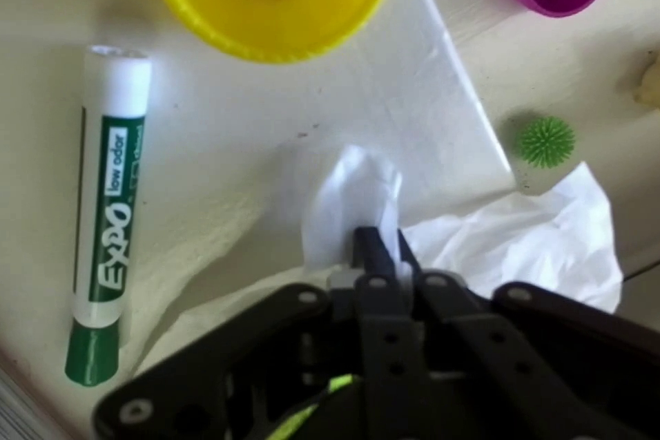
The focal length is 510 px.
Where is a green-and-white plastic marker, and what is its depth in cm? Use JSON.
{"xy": [116, 68], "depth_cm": 14.0}
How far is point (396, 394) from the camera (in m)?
0.081
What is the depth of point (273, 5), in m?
0.142
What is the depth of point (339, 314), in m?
0.123
